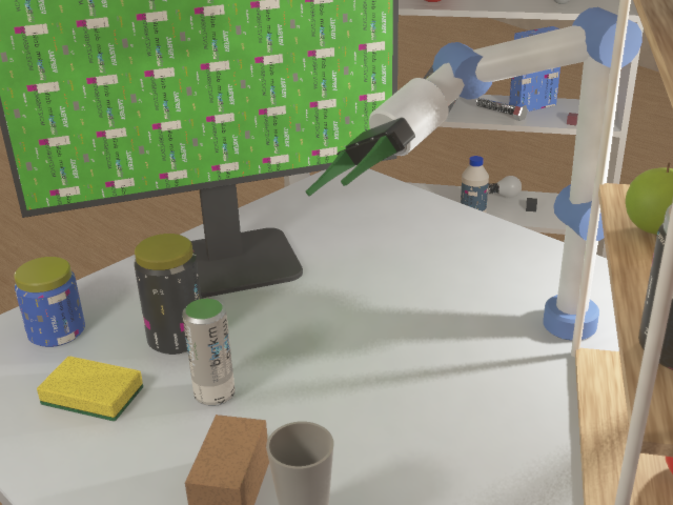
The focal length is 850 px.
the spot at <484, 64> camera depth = 1054 mm.
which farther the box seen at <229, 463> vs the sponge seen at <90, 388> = The sponge.
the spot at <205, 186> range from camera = 1300 mm.
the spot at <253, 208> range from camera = 1552 mm.
